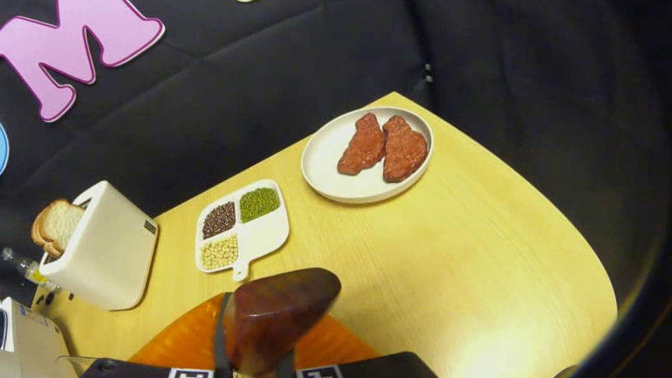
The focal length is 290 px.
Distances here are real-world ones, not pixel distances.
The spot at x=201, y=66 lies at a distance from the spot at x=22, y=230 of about 30 inches.
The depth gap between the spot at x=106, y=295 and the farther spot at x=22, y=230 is 4 inches.
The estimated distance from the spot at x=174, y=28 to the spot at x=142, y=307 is 23 inches.
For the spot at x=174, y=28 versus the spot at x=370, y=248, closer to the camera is the spot at x=370, y=248.
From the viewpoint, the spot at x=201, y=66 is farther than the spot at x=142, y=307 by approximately 5 inches.
